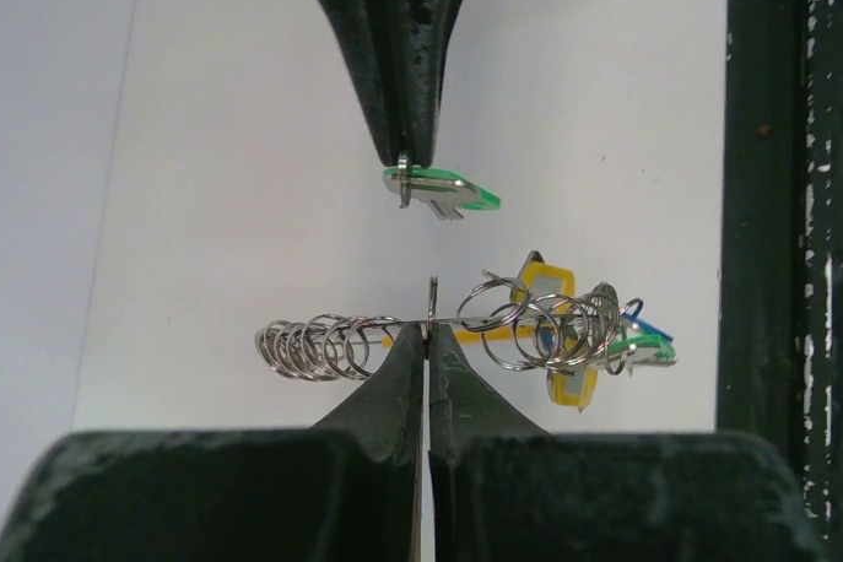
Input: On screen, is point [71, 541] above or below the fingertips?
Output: Below.
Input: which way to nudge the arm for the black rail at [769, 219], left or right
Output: Right.
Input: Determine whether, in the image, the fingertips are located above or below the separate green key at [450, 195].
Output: Below.
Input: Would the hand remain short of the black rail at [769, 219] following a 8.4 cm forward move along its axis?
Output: Yep.
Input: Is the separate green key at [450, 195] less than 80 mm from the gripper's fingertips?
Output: Yep.
